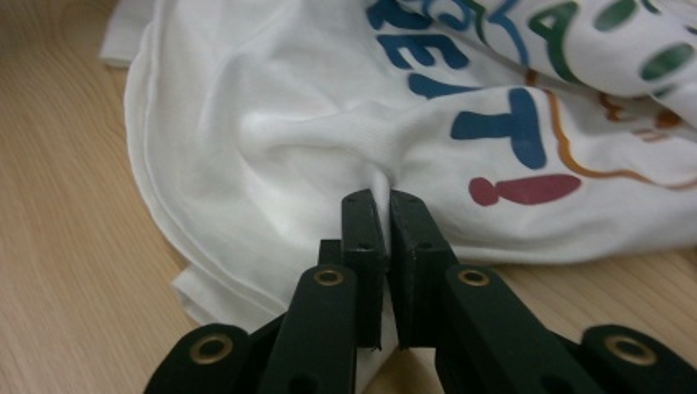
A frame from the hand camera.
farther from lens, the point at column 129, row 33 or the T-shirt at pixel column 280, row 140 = the point at column 129, row 33
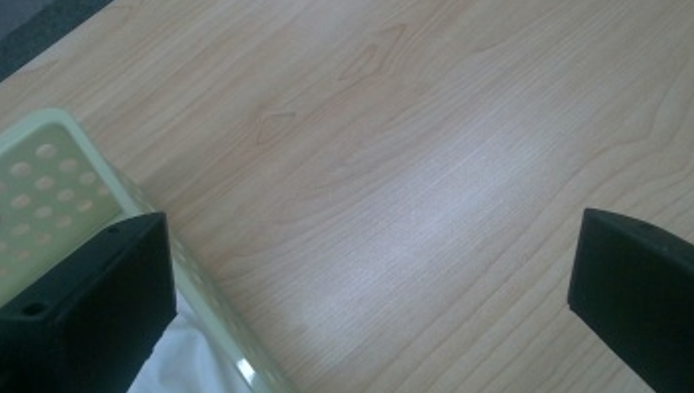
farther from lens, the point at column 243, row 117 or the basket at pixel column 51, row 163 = the point at column 243, row 117
